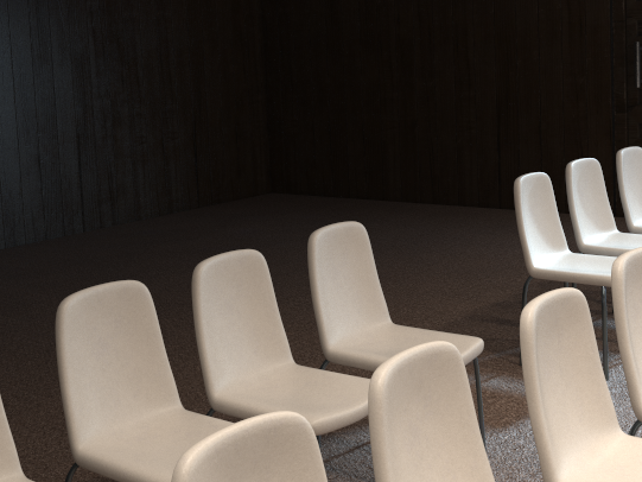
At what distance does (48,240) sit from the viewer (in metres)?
9.10

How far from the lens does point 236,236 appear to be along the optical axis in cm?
889

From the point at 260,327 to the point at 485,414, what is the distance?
4.34 feet

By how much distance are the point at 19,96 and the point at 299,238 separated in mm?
2709

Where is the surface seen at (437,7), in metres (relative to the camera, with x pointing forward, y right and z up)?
(9.78, 1.09, 2.20)

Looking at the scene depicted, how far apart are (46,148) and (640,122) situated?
5079mm

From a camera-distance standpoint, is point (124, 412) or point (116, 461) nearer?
point (116, 461)

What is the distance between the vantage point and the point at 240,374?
355cm

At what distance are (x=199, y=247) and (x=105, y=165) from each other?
1680 mm

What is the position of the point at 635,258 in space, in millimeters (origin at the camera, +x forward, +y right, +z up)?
(3333, 969, -48)

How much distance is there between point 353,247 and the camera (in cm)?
412

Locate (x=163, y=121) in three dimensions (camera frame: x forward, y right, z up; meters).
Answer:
(10.10, -1.55, 1.17)

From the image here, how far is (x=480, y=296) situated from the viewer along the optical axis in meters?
6.56

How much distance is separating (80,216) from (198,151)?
64.6 inches

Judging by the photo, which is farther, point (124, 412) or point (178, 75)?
point (178, 75)

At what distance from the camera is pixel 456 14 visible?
31.7 feet

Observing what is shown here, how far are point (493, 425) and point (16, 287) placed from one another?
4.05 m

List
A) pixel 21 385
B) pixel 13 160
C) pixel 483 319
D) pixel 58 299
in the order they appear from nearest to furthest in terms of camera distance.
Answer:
pixel 21 385, pixel 483 319, pixel 58 299, pixel 13 160

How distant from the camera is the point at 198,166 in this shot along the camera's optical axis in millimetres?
10547

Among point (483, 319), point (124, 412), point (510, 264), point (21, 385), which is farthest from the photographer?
point (510, 264)

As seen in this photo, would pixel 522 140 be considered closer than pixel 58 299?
No

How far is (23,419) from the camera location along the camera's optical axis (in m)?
4.62

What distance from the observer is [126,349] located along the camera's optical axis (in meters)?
3.22
